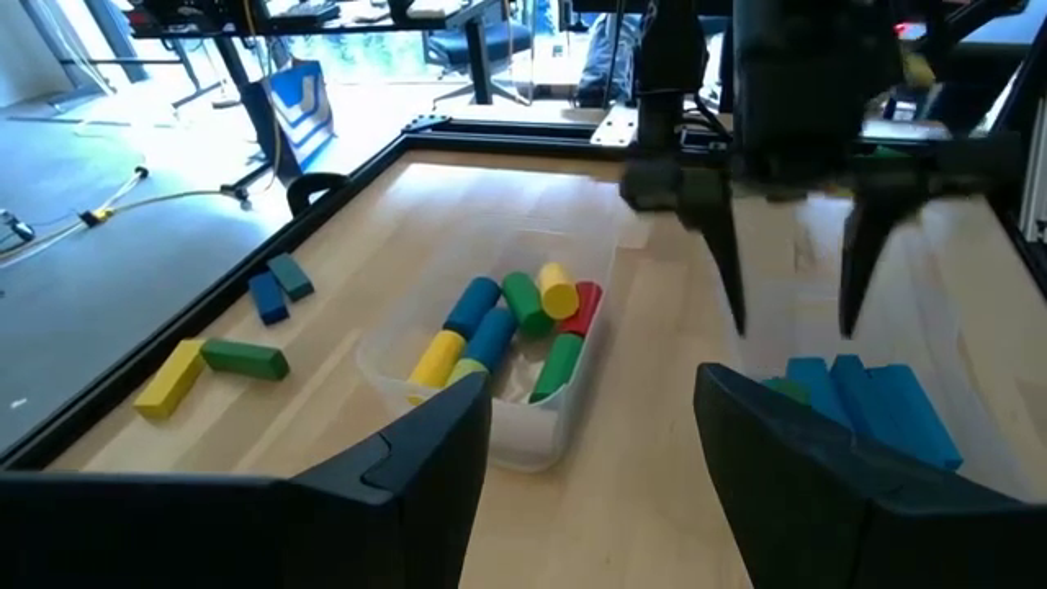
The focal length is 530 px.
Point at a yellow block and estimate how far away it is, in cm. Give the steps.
Position in the image: (172, 382)
Edge pixels: (146, 416), (203, 343)
Span in the image = √((203 − 146)² + (416 − 343)²) = 93 px
Real span ≈ 7.3 cm
Depth = focal length × real span ÷ span in the image = 530 × 7.3 ÷ 93 = 41.6 cm
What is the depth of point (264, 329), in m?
0.501
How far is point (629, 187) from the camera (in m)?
0.297
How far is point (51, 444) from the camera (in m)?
0.404
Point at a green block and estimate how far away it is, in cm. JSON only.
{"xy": [231, 357], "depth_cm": 44.6}
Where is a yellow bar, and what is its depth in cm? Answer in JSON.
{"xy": [434, 367], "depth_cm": 39.6}
